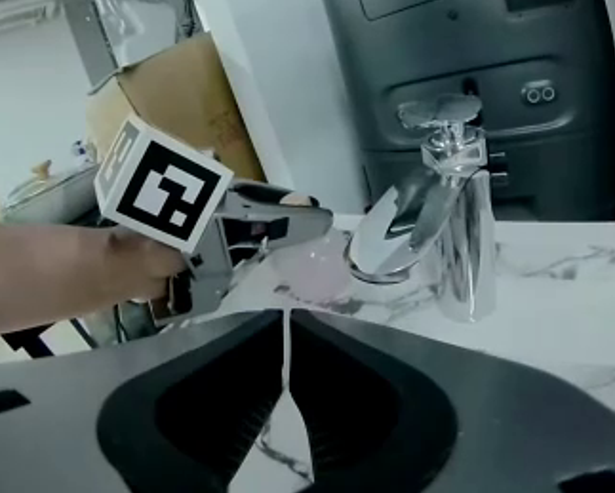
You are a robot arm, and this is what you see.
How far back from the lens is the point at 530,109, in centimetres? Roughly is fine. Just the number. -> 38
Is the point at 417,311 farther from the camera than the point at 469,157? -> Yes
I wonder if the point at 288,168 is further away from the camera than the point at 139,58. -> No
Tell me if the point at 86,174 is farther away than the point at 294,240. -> Yes
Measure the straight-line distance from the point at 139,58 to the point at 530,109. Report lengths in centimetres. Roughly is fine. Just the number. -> 150
